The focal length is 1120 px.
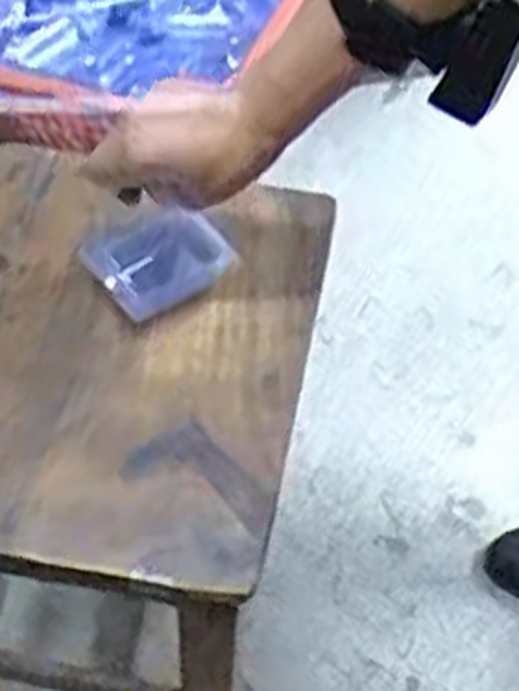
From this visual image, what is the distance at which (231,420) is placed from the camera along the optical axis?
69.8 centimetres

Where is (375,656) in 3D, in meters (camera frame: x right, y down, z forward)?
(0.117, 0.312, 1.117)

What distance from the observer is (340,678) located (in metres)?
1.10

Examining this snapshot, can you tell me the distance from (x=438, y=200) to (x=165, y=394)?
0.86m

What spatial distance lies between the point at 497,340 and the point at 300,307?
674 millimetres

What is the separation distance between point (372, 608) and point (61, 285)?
56.3 cm

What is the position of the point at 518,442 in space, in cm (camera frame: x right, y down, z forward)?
(28.9, 11.1, 128.6)

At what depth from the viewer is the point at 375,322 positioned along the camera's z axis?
1341 mm

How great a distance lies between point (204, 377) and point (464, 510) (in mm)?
588

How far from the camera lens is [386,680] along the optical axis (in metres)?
1.10

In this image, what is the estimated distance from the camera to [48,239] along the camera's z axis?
0.79m

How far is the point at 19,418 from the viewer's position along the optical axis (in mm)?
686

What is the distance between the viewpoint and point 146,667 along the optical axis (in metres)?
1.10

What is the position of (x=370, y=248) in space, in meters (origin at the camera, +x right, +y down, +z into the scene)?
(0.133, -0.116, 1.400)

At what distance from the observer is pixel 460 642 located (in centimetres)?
113.2

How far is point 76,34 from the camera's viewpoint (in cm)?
118.5

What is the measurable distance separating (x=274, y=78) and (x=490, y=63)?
0.380 ft

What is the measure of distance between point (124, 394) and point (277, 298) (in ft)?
0.42
